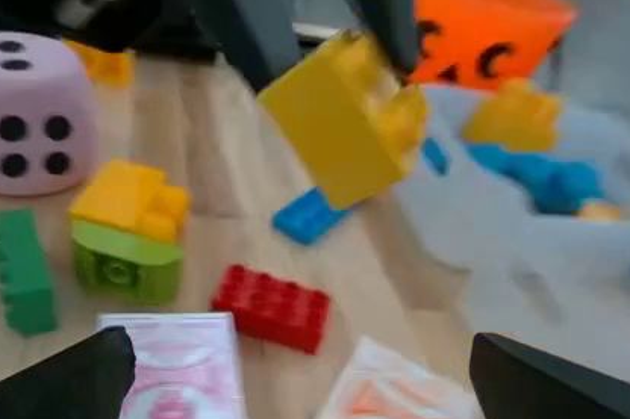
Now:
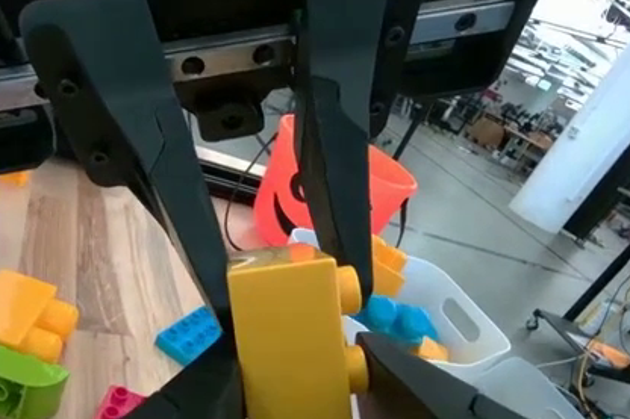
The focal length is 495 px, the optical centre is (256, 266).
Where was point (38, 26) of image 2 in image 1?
moved
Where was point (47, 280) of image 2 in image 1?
[154, 166]
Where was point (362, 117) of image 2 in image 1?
moved
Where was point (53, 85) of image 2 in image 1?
moved
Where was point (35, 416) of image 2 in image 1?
[158, 297]
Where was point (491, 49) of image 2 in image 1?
moved
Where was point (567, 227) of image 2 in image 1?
out of view
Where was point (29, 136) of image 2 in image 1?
moved
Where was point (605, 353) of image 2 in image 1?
out of view
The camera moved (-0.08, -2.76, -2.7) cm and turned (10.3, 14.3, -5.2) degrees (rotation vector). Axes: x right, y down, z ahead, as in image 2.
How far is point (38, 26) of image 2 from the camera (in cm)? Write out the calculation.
Match in image 1: it moved, so can't triangulate
Estimated depth ≈ 10.5 cm
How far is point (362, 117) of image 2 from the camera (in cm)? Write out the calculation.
Match in image 1: it moved, so can't triangulate
Estimated depth ≈ 11.1 cm
